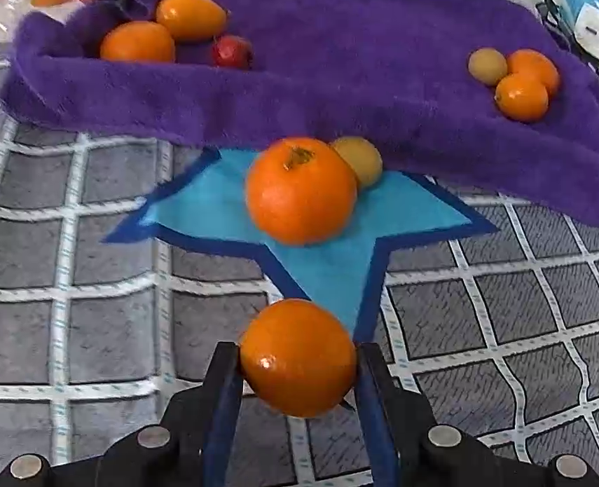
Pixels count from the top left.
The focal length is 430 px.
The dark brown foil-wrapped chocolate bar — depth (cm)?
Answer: dark brown foil-wrapped chocolate bar not visible
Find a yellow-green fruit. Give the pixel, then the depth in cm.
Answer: [359, 160], 18.0 cm
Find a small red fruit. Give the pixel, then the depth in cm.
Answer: [232, 52], 20.8 cm
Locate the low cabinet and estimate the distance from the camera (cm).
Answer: not in frame
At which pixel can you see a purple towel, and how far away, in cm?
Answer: [340, 40], 25.9 cm
